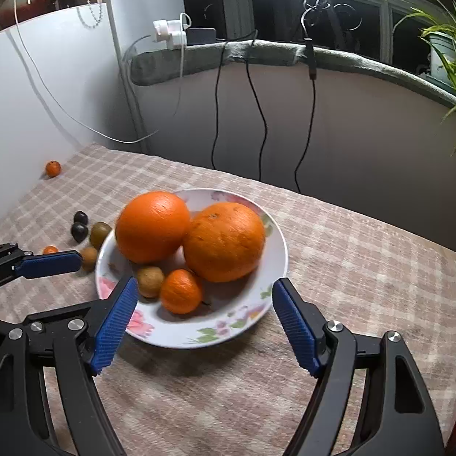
Q: left or right: which way does the brownish round fruit at pixel x=150, y=277 go to reach the white flowered plate at pixel x=233, y=306?
[A] left
[B] right
A: B
Q: Is the smaller orange at pixel x=180, y=294 less than 1 cm in width?
[A] No
[B] Yes
A: A
Q: Express, in the camera's frame, the shift needed to bring the smaller orange at pixel x=180, y=294 to the location of the white flowered plate at pixel x=233, y=306: left/right, up/down, forward/back.
[A] 4 cm left, then 1 cm down, then 1 cm forward
[B] 4 cm right, then 1 cm down, then 1 cm forward
A: B
